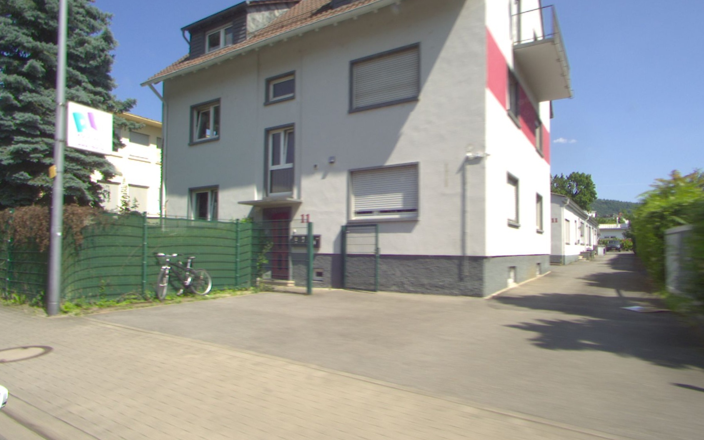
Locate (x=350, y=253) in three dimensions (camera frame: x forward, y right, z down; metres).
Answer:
(11.46, -0.02, 0.91)

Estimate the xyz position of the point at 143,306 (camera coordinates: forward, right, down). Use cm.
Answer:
(838, -419, 167)

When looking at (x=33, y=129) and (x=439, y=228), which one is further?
(x=33, y=129)

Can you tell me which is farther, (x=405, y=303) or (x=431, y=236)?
(x=431, y=236)

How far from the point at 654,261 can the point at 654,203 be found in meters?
1.75

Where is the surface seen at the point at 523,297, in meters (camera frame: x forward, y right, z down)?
(9.79, 4.20, 1.81)

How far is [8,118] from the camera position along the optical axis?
13190mm

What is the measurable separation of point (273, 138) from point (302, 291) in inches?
211

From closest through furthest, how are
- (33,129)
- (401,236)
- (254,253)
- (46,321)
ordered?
(46,321)
(401,236)
(254,253)
(33,129)

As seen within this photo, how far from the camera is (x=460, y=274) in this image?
9705 mm

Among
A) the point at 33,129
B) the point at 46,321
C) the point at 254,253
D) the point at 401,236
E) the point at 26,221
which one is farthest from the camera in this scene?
the point at 33,129

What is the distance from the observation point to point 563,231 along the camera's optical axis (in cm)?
2430

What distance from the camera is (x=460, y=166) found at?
985cm

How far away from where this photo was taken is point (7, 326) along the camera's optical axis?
21.5 ft

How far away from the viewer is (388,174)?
11.1 meters

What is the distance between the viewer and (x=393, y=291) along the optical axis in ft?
35.0

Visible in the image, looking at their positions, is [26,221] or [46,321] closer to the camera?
[46,321]

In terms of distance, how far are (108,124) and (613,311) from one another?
10.7m

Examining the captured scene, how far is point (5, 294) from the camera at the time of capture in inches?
358

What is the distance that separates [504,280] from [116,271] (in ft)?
30.1

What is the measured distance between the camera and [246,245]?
1147 centimetres

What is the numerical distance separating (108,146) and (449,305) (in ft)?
24.8

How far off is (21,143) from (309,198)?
30.3 ft
